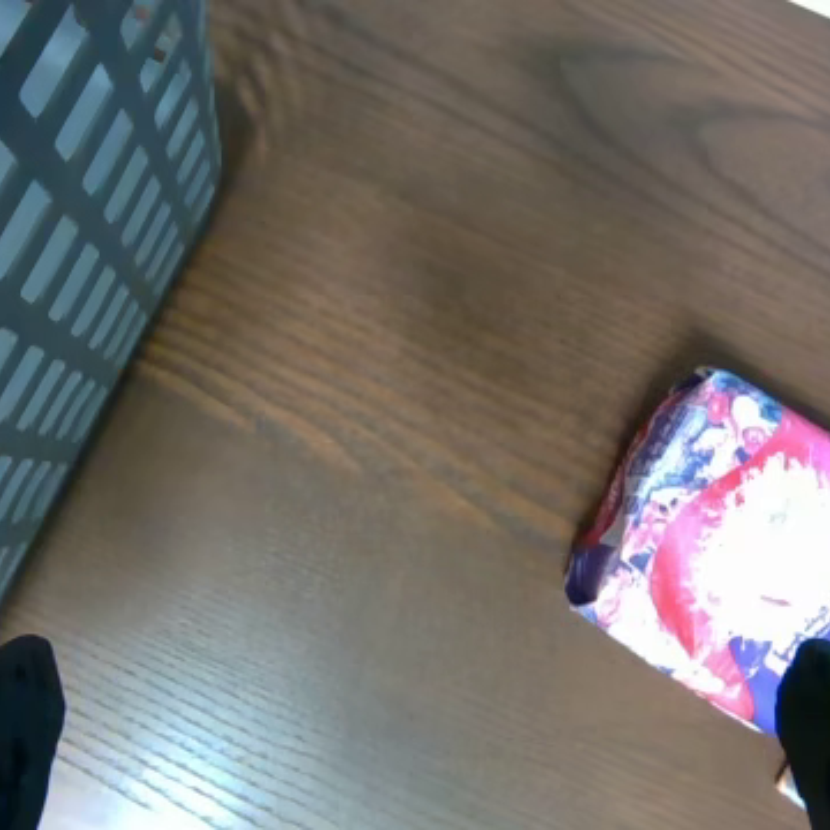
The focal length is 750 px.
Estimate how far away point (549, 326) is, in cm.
39.9
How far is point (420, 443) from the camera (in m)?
0.384
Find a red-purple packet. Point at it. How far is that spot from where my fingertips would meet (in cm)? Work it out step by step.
Where the fingertips would meet: at (410, 681), depth ≈ 9.5 cm
Red-purple packet: at (743, 542), depth ≈ 32.2 cm
Ahead = object depth − fingertip depth = 32.2 − 9.5 = 22.7 cm
Right of the fingertips ≈ 14.1 cm
Down from the fingertips ≈ 2.1 cm
Straight-line distance = √(ahead² + right² + down²) = √(22.7² + 14.1² + 2.1²) = 26.8 cm
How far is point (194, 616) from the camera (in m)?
0.363
